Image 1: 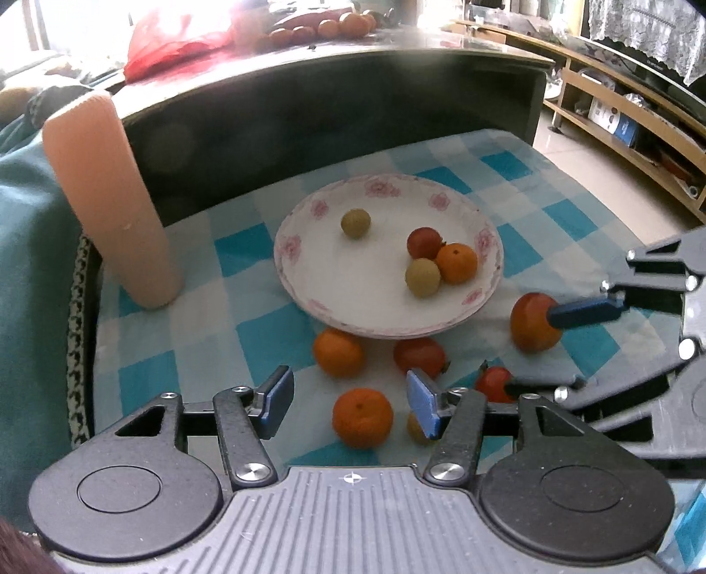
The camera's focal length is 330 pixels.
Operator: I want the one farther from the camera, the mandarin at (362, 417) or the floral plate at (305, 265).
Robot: floral plate
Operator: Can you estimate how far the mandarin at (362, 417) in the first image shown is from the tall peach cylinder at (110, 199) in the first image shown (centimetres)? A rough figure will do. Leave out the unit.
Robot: 20
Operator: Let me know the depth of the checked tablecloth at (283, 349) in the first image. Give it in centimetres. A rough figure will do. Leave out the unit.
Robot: 22
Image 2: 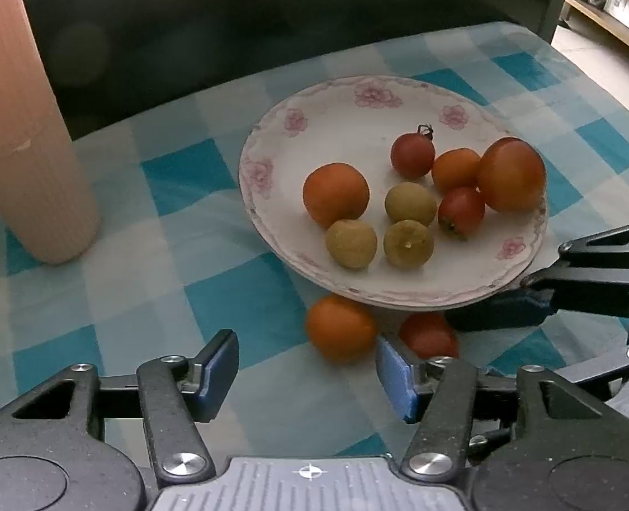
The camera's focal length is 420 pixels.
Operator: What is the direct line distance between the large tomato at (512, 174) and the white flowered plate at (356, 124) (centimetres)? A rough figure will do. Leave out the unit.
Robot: 11
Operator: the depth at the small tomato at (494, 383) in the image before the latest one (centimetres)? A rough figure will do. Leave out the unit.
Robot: 18
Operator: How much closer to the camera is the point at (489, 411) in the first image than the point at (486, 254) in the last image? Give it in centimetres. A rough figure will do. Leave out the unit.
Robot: 12
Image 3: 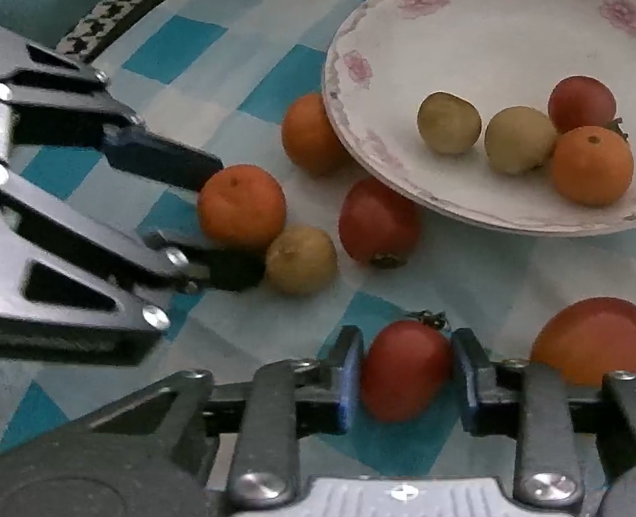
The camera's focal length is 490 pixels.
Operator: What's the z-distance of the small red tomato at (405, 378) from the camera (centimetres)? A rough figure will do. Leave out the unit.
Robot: 14
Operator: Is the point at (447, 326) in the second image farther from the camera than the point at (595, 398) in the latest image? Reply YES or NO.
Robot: YES
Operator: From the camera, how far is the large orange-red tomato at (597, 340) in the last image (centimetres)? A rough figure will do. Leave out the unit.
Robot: 12
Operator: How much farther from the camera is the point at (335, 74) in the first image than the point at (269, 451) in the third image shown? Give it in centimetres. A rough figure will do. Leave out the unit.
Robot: 19
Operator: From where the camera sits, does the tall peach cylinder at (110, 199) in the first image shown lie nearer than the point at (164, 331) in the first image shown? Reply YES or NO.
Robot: YES
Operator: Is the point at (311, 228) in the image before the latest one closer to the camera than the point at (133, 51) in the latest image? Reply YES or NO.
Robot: YES
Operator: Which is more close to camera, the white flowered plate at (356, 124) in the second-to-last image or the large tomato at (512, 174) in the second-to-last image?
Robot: large tomato
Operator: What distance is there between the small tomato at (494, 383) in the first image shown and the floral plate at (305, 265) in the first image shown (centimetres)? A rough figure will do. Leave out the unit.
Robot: 16
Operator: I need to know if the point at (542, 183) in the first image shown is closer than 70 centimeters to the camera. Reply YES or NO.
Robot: YES
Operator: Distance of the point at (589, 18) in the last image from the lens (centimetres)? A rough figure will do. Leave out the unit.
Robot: 20
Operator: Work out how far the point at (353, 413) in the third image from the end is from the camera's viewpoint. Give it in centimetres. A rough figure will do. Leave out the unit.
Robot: 17
